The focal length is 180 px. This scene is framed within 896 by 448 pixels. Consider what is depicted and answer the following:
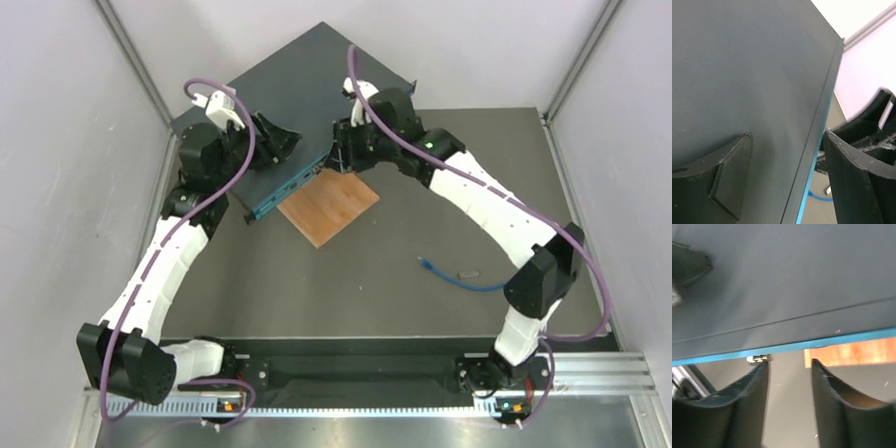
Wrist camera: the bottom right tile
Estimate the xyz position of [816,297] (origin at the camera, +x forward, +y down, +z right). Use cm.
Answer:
(11.4, -2.4, 2.0)

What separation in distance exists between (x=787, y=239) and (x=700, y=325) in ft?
0.326

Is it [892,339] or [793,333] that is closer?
[793,333]

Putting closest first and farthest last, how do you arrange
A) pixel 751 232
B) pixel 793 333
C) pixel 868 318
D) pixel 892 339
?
1. pixel 868 318
2. pixel 793 333
3. pixel 751 232
4. pixel 892 339

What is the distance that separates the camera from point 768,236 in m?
0.133

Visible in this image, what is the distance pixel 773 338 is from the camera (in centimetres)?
12.6

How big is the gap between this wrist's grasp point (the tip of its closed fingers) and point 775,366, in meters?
0.321

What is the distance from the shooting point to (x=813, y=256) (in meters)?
0.116

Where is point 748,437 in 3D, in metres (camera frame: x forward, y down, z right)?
(0.075, 0.042, -0.014)

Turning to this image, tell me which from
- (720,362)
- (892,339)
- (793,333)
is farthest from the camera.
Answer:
(720,362)

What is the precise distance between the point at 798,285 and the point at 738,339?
2.38 inches

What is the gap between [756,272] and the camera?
13.5 cm

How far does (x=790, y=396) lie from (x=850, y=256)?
1.260 ft

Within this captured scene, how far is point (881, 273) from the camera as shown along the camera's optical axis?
97 mm

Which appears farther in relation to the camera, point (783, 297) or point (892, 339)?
point (892, 339)

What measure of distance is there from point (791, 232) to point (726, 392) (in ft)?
0.359

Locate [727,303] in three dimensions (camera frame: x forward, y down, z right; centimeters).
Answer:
(14.7, -2.5, -4.4)

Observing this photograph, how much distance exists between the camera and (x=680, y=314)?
17.2 centimetres

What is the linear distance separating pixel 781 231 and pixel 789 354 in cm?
34.2

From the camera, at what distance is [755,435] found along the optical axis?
3.53 inches

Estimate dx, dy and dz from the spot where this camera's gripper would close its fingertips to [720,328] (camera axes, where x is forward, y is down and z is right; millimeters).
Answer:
(0, -27, -56)

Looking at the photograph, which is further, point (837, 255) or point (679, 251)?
point (679, 251)

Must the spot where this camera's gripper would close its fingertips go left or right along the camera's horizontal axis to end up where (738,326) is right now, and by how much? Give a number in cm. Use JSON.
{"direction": "left", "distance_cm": 3.9}

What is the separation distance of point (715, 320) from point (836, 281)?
99 mm

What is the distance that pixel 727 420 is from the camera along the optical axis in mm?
51

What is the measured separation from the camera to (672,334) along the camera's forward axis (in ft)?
0.578

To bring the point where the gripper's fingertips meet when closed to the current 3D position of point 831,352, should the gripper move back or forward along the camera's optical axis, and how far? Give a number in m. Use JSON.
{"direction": "forward", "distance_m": 0.248}
